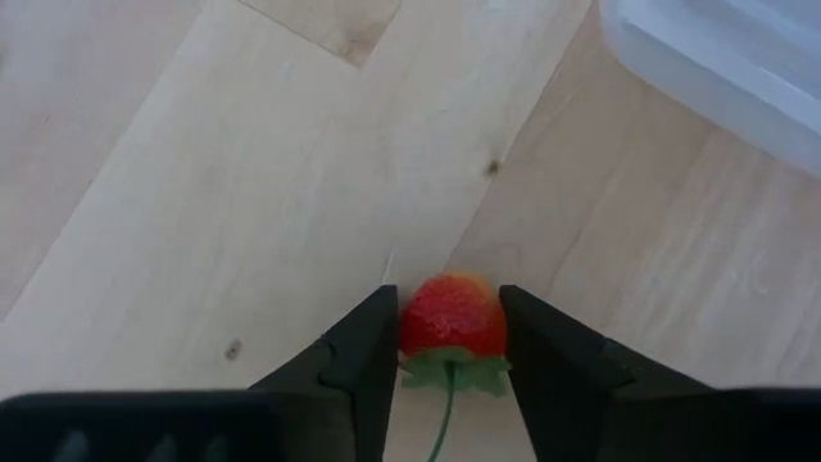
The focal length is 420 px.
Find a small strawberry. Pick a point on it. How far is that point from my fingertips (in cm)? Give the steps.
Where the fingertips would meet: pixel (452, 307), depth ≈ 11.0 cm
Small strawberry: pixel (452, 320), depth ≈ 9.0 cm
Ahead = object depth - fingertip depth = 9.0 - 11.0 = -2.0 cm
Right of the fingertips ≈ -0.2 cm
Down from the fingertips ≈ -0.1 cm
Straight-line distance = sqrt(ahead^2 + right^2 + down^2) = sqrt((-2.0)^2 + (-0.2)^2 + (-0.1)^2) = 2.0 cm
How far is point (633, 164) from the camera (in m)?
0.110
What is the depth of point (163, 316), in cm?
10.5
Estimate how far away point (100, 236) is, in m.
0.106
